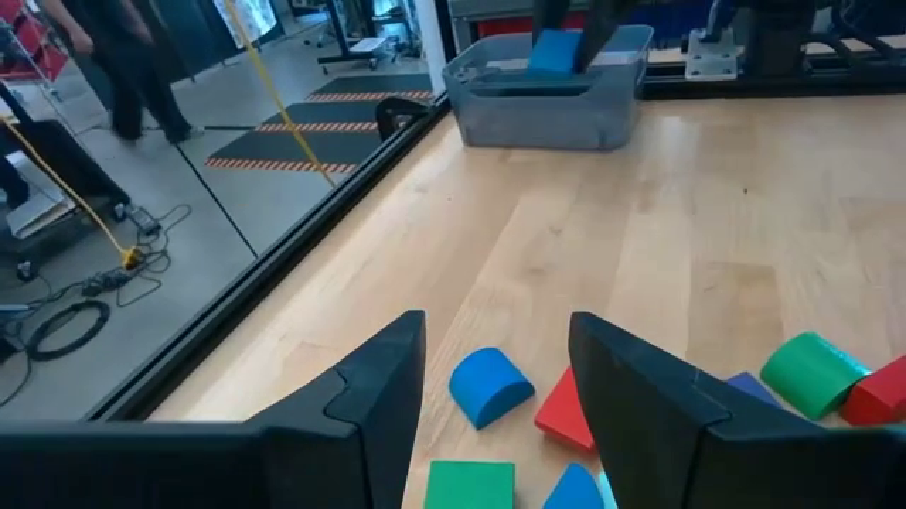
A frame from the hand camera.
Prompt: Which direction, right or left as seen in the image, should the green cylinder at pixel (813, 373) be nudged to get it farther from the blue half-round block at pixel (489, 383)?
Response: Right

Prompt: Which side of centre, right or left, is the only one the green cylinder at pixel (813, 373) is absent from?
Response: Left

